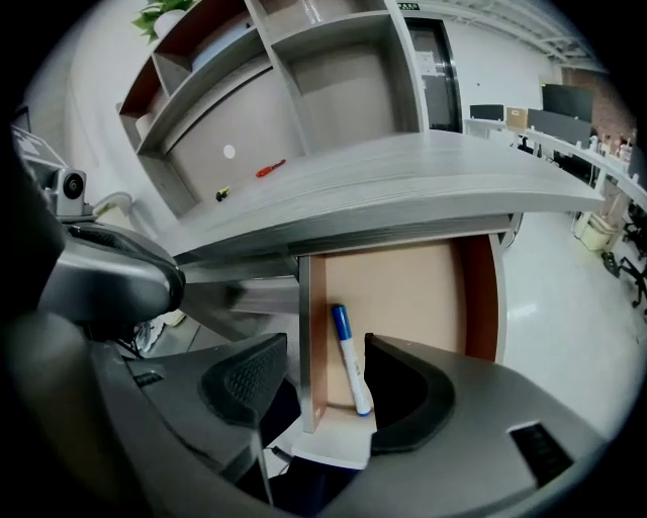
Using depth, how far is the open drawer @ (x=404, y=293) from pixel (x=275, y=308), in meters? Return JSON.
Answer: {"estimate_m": 0.542}
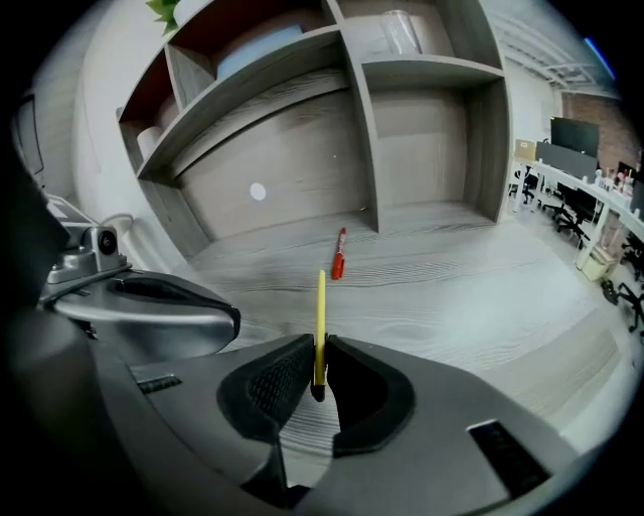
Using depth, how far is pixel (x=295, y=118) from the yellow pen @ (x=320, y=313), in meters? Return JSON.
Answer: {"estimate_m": 0.386}
